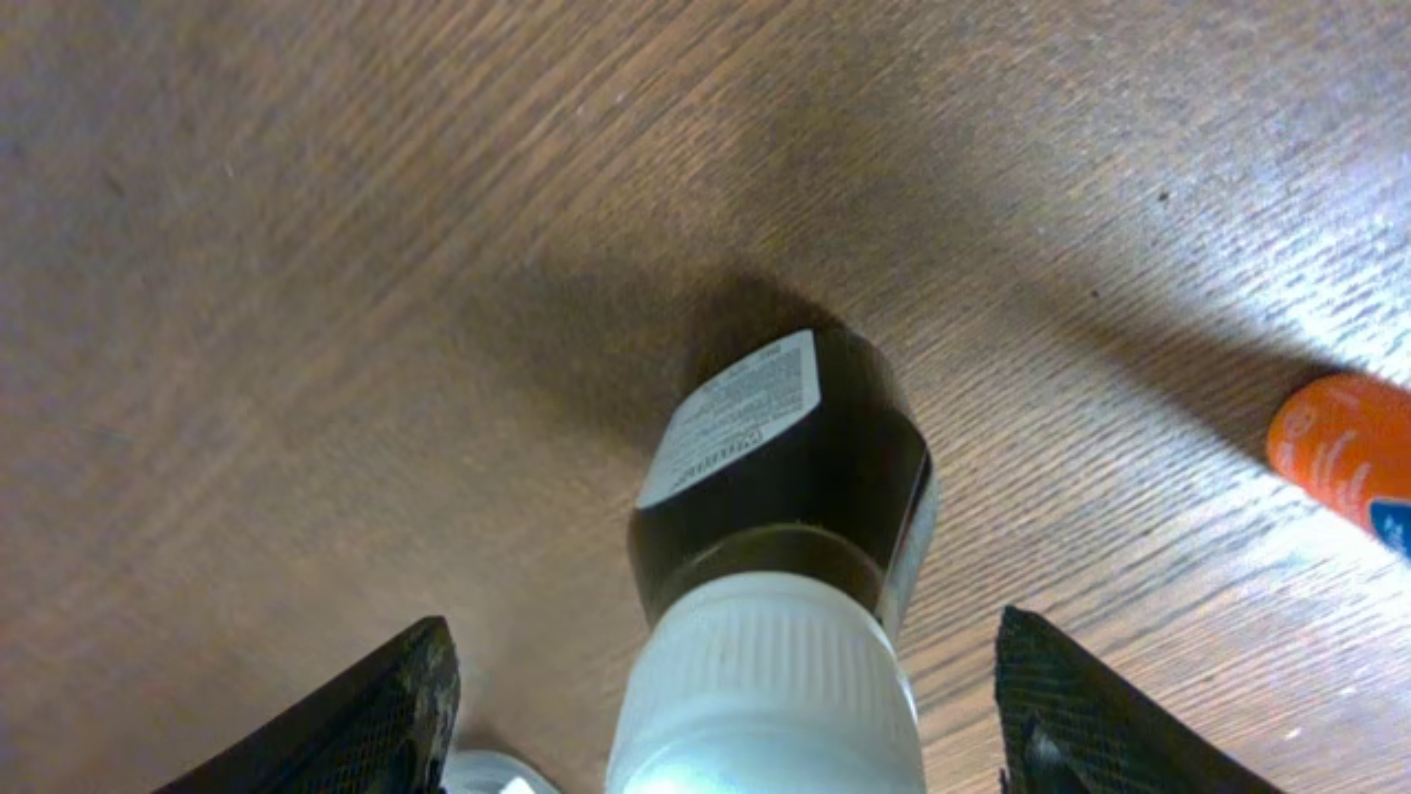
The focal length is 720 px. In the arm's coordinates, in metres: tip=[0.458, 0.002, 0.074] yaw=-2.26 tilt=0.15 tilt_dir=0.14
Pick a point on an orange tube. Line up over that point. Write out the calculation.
Orange tube: pixel (1339, 431)
Spot straight below the gripper: (739, 432)
Error right in the image ≈ 0.119 m
Error up in the image ≈ 0.013 m
Image right, in the arm's axes = (cos(yaw), sin(yaw)) = (cos(-2.26), sin(-2.26)) = (-0.636, -0.772)
Image up, in the arm's axes = (-sin(yaw), cos(yaw)) = (0.772, -0.636)
Move = error right × image right + error up × image up = 0.119 × (-0.636, -0.772) + 0.013 × (0.772, -0.636) = (-0.066, -0.100) m
Target = tip + move = (0.458, 0.002) + (-0.066, -0.100) = (0.392, -0.098) m
Distance to move = √((-0.066)² + (-0.100)²) = 0.120 m
Lined up to begin with (within 0.02 m)? 0.120 ≥ 0.02, so no
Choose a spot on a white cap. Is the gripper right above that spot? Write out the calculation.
White cap: pixel (766, 706)
Spot straight below the gripper: (739, 432)
Error right in the image ≈ 0.009 m
Error up in the image ≈ 0.018 m (measured in the arm's xy plane; from this camera angle, the point appears below the landing spot)
Image right, in the arm's axes = (cos(yaw), sin(yaw)) = (cos(-2.26), sin(-2.26)) = (-0.636, -0.772)
Image up, in the arm's axes = (-sin(yaw), cos(yaw)) = (0.772, -0.636)
Move = error right × image right + error up × image up = 0.009 × (-0.636, -0.772) + 0.018 × (0.772, -0.636) = (0.008, -0.018) m
Target = tip + move = (0.458, 0.002) + (0.008, -0.018) = (0.466, -0.016) m
Distance to move = √(0.008² + (-0.018)²) = 0.01970 m
Lined up (within 0.02 m)? 0.01970 < 0.02, so yes
